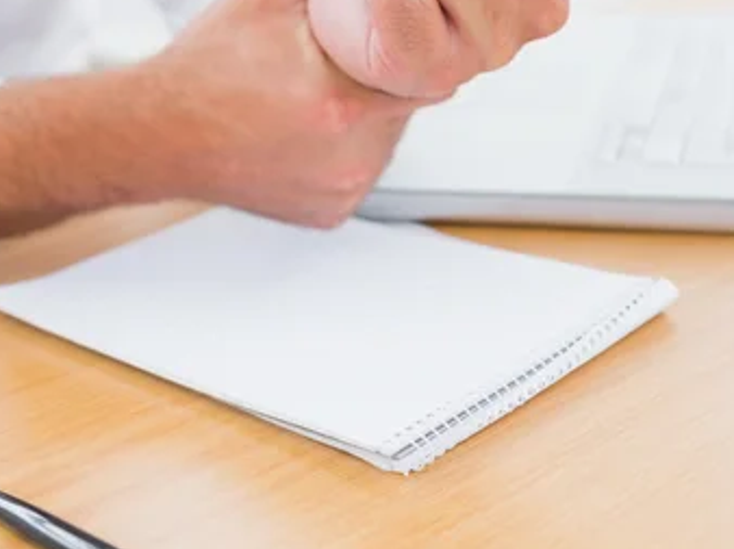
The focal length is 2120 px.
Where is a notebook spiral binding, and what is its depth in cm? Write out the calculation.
Position in the image: (515, 389)
Edges: (391, 463), (665, 287)
Span in the image = √((665 − 391)² + (463 − 287)²) = 326 px
True span ≈ 11.6 cm
Distance = focal length × true span ÷ span in the image = 2120 × 11.6 ÷ 326 = 75.4 cm
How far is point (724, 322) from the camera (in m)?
0.833
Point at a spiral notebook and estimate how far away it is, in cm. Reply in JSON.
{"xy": [344, 326], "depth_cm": 83.4}
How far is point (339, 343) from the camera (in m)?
0.816
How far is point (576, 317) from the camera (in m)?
0.817
